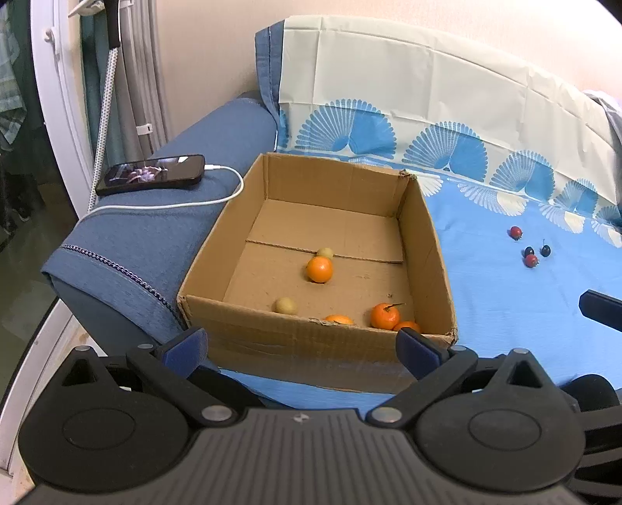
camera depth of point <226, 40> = 73.1 centimetres.
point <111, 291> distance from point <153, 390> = 21.4 centimetres.
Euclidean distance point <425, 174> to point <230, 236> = 59.0 centimetres.
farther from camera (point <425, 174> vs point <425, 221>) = Point <425, 174>.
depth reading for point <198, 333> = 12.4 centimetres.
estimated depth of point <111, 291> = 23.3 centimetres.
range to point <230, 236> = 39.4 centimetres.
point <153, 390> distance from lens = 7.1 centimetres.
